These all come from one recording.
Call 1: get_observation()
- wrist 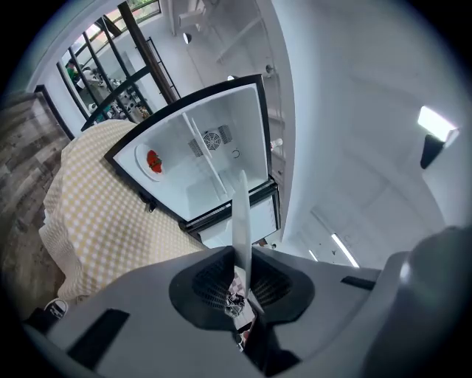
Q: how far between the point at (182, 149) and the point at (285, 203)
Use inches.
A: I get 112.9 inches.
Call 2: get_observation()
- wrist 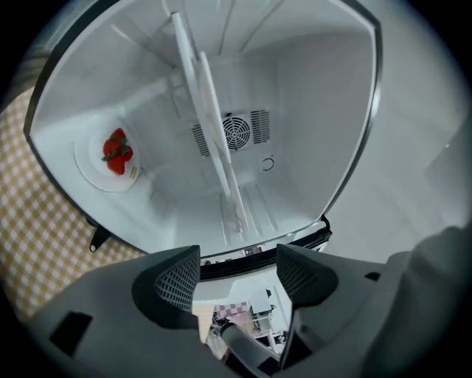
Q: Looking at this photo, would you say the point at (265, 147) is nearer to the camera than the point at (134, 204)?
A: no
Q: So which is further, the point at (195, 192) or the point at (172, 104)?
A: The point at (195, 192) is the more distant one.
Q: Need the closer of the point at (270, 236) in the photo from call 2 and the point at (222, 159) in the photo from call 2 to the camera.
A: Going with the point at (222, 159) in the photo from call 2.
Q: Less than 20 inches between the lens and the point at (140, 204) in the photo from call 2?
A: yes
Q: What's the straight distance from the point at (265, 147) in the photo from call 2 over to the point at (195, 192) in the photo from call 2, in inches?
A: Close to 10.6 inches.
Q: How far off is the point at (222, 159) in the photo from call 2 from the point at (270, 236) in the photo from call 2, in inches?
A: Estimated: 8.5 inches.
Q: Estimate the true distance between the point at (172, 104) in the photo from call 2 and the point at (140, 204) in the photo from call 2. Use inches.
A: Approximately 9.4 inches.
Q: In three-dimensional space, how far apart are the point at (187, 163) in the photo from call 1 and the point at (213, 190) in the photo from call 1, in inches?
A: Just about 7.3 inches.
